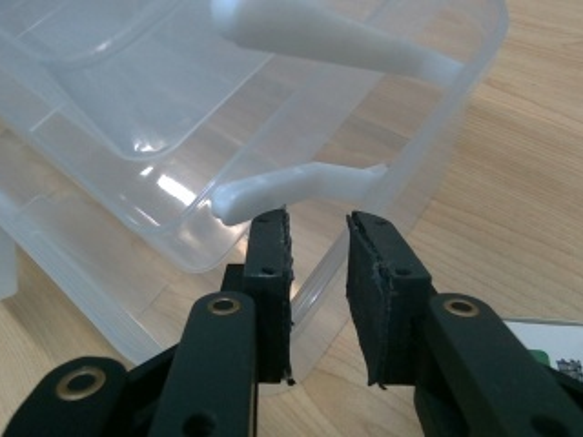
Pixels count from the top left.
Work out how far the white card at (571, 350) is from the camera's viewpoint. (in cm)
=> 17.8cm
Which is at a greater distance from the camera, pixel (376, 161) or pixel (265, 304)?
=> Pixel (376, 161)
Depth estimate for pixel (525, 368), please. (in cm)
=> 5.7cm
